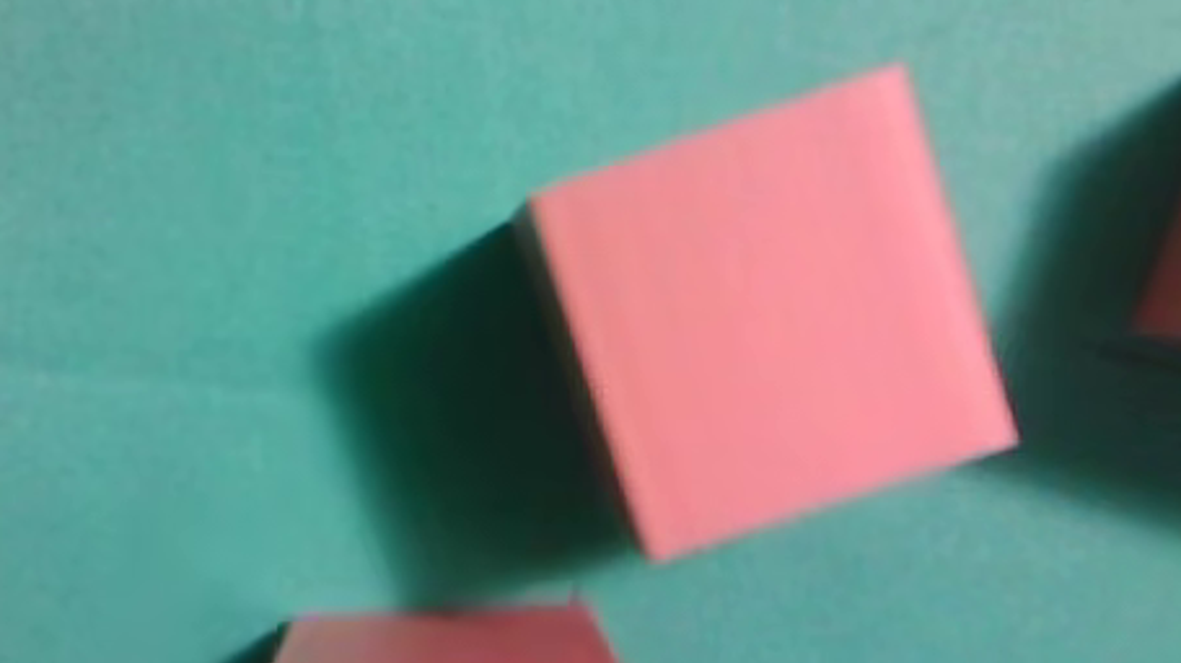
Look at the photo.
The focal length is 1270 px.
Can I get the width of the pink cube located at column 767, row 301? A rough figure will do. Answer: 0.03 m
